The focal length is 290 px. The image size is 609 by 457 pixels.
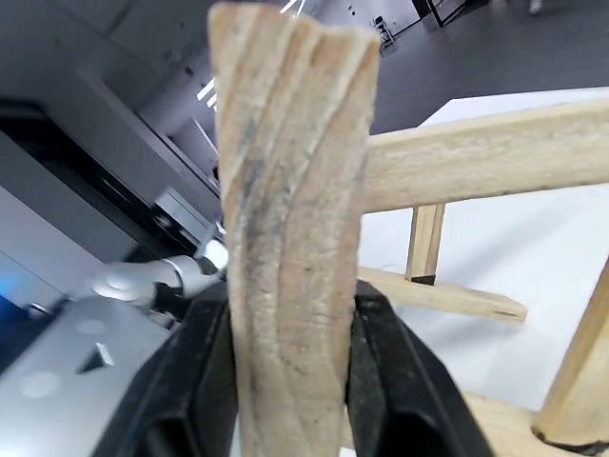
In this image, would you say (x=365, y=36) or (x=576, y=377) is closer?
(x=365, y=36)

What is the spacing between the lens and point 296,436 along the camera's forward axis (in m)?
0.076

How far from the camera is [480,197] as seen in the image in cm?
8.2

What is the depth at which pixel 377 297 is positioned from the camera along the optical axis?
7.6 centimetres

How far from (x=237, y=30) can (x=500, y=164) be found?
0.073m

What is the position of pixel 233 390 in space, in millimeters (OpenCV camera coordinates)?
(-17, 35, 71)

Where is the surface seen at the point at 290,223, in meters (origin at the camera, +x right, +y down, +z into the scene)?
(-0.002, -0.006, 0.063)

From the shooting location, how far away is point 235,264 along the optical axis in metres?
0.065

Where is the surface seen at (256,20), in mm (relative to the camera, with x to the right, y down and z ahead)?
(-10, -48, 61)

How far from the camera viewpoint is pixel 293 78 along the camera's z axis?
0.201 feet

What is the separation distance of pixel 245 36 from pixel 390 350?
0.237 ft

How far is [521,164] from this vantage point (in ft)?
0.255

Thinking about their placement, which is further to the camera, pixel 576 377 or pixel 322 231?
pixel 576 377

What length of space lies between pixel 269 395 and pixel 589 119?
108 millimetres

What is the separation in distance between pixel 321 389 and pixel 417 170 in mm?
61

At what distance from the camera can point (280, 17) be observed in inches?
2.40

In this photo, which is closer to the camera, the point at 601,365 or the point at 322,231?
the point at 322,231

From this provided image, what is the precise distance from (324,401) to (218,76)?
0.260 feet

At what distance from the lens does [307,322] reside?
6.7 centimetres

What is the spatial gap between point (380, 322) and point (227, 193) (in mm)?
45

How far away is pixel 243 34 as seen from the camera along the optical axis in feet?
0.200
